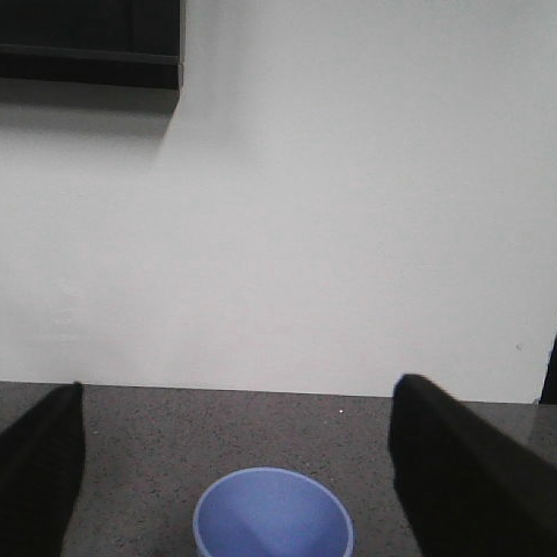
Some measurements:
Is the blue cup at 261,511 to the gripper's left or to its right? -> right
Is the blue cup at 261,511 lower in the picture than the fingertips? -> yes
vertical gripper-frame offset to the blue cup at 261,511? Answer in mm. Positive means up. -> -180
